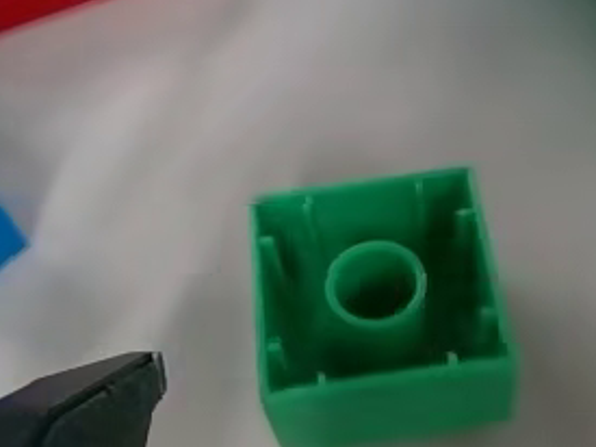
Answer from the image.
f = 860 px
[request] Where along the depth axis is the spot at pixel (488, 389), counting from the camera, in cm? Round it.
[reply] 11 cm.
[request] How much distance lies between the spot at pixel (61, 239) and the spot at pixel (488, 389), point to point, in cm? Round it.
[reply] 8 cm.
[request] Camera distance of the spot at pixel (380, 400), in cm? Round it.
[reply] 11 cm.
[request] How much is the distance from the spot at pixel (384, 150) to the spot at pixel (280, 226), in cm? Round it.
[reply] 4 cm.
[request] I need the actual distance from the spot at pixel (564, 189) to the spot at pixel (176, 176), not the on-screen one. I need it in cm. Round it.
[reply] 7 cm.
[request] Check which of the spot at pixel (280, 226) and the spot at pixel (61, 239) is farther from the camera.
[reply] The spot at pixel (61, 239).
[request] Guess how far the spot at pixel (564, 189) is from the lens. I need it in cm. Round it.
[reply] 14 cm.
